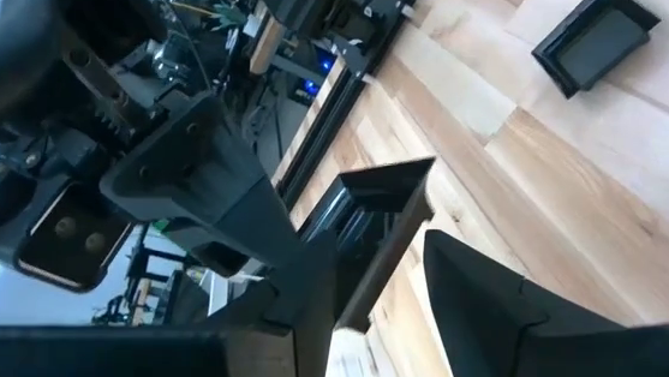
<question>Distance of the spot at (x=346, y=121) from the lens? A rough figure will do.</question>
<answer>61 cm.</answer>
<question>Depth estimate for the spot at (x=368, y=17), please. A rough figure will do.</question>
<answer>54 cm.</answer>
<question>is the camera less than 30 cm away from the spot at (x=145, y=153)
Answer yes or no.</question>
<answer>Yes.</answer>
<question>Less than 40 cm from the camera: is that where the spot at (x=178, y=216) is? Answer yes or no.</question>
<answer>Yes.</answer>
